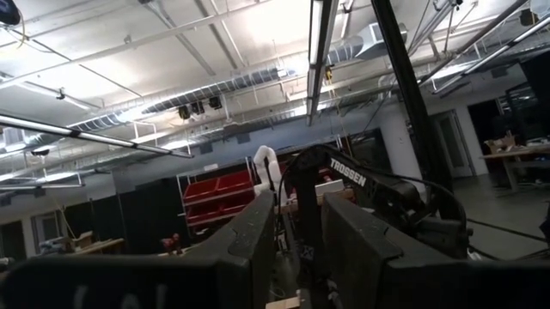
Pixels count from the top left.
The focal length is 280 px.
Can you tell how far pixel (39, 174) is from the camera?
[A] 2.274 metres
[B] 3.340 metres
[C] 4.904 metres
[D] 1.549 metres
C
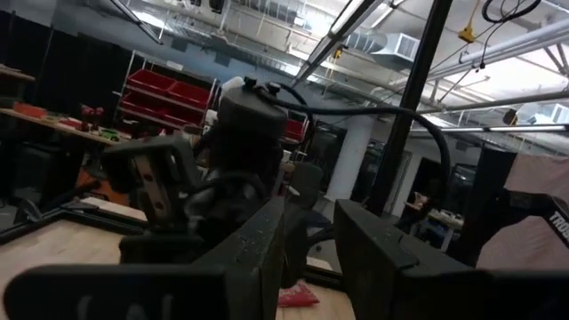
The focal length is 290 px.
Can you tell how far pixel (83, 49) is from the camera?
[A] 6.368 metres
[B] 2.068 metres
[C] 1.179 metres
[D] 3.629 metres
D
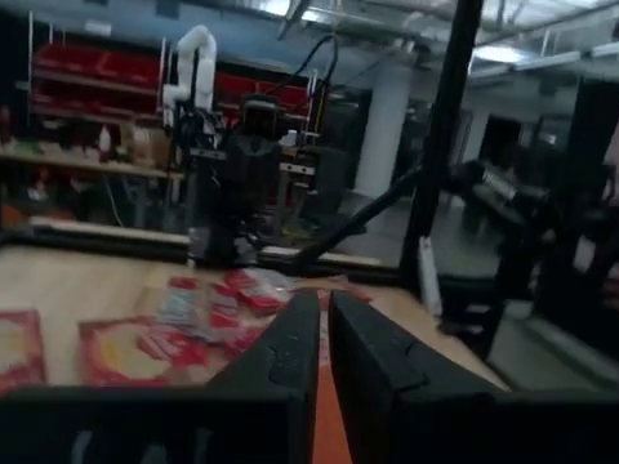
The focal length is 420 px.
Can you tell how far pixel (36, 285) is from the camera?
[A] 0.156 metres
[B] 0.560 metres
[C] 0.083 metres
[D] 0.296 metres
B
